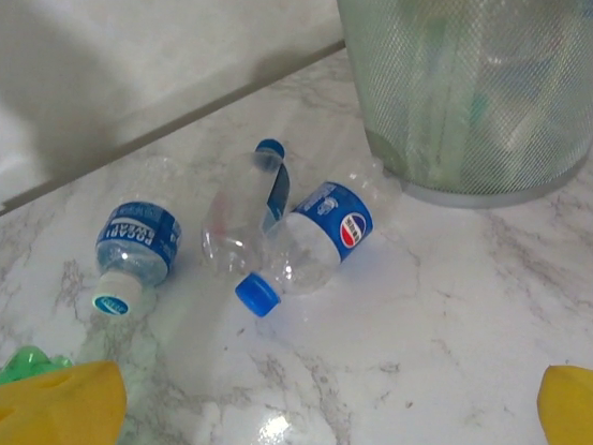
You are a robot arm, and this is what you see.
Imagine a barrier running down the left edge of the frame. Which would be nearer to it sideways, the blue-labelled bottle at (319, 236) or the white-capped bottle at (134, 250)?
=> the white-capped bottle
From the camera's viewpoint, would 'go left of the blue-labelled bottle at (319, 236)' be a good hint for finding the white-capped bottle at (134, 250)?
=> yes
